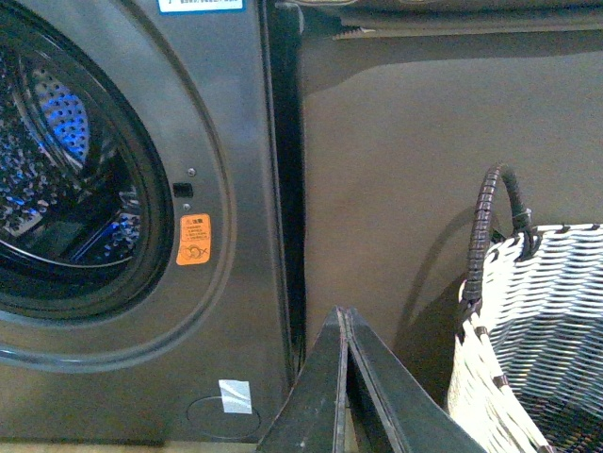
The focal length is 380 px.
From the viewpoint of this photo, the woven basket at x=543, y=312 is forty-one centimetres away.
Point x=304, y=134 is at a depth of thirty-five centimetres.
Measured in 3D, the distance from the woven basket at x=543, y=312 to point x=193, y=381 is forty-four centimetres.
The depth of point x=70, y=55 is thirty-one centimetres.
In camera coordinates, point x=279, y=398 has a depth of fifty centimetres.
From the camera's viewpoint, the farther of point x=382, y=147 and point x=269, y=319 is point x=269, y=319.
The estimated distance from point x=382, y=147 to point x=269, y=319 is twenty-three centimetres.
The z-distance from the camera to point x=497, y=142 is thirty-four centimetres.
